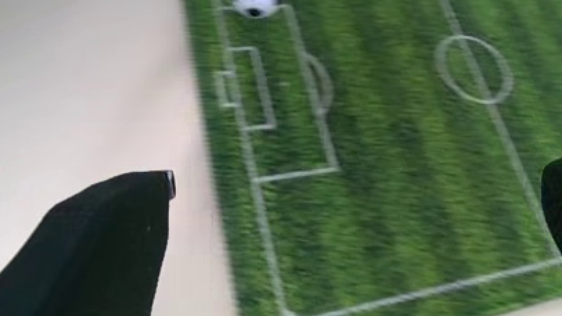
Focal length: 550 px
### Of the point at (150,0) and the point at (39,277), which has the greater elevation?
point at (39,277)

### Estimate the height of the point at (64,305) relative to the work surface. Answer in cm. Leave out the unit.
10.7

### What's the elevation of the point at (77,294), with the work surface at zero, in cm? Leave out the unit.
10.4

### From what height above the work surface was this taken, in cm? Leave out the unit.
17.7

